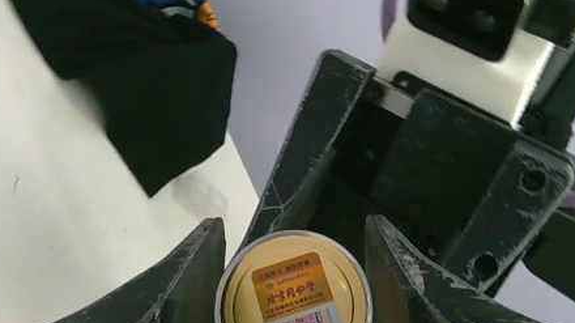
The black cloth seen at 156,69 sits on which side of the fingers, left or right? Left.
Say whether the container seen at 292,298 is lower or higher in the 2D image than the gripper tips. Lower.
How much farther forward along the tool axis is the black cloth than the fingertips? 30.0 cm.
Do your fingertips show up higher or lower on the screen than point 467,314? Higher.
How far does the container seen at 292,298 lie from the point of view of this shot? 12.6 cm.
